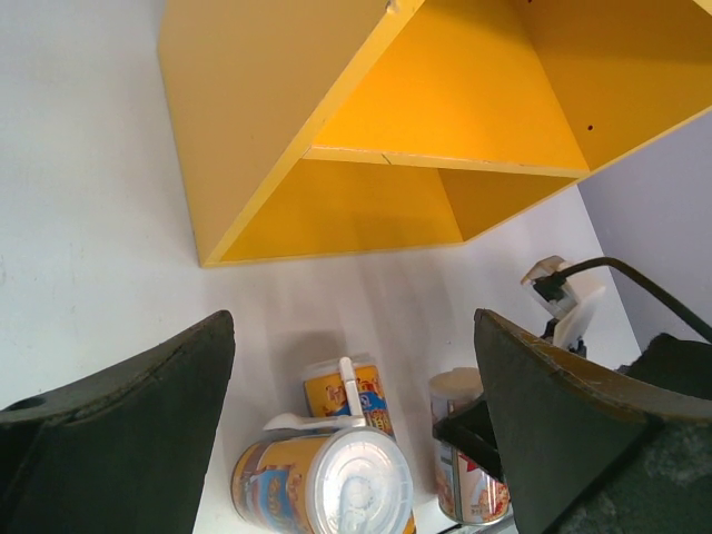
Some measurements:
Prompt: Which is the more distant of the spot at pixel 602,382 and the spot at pixel 486,130? Tell me briefly.
Response: The spot at pixel 486,130 is the farther one.

Prompt: Is it more than 20 centimeters from the camera to the spot at pixel 494,466?
Response: Yes.

Prompt: Which is nearer to us in this shot, the spot at pixel 122,69 or the spot at pixel 56,498? Tell me briefly.
Response: That's the spot at pixel 56,498.

Prompt: Looking from the camera, how much further away is the spot at pixel 251,263 than the spot at pixel 188,353? Round it. Tell me briefly.
Response: Close to 29 centimeters.

